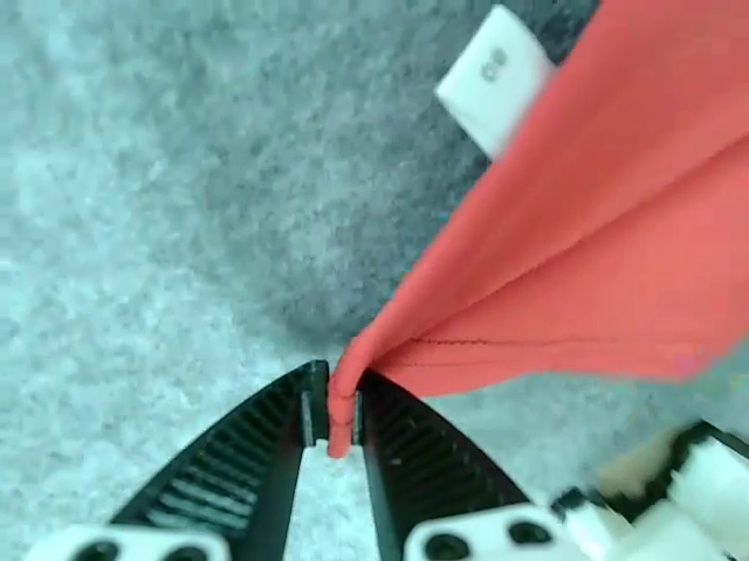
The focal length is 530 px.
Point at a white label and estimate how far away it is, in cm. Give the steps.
Location: (497, 76)
Edges: (460, 56), (529, 105)
Span in the image = sqrt((529 - 460)^2 + (105 - 56)^2) = 85 px
Actual span: about 1.6 cm
Distance = focal length * actual span / span in the image = 530 * 1.6 / 85 = 10.0 cm
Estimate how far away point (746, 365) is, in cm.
18.1
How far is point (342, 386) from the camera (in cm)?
11.5
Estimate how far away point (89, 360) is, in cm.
11.9
